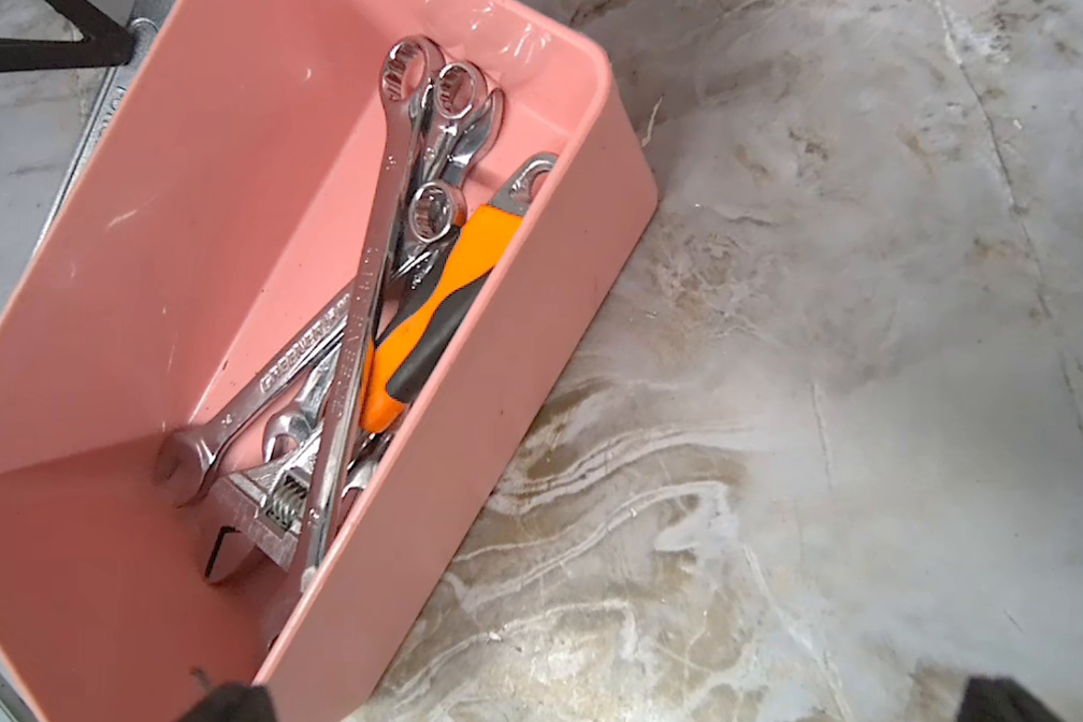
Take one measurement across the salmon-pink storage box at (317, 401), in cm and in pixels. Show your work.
Physical span ≈ 16.7 cm
Edges: (41, 247), (487, 496)
Span in pixels = √((487 - 41)² + (496 - 247)²) = 511 px
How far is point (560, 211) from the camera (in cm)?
18.9
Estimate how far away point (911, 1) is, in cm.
24.3
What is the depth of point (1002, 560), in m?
0.208
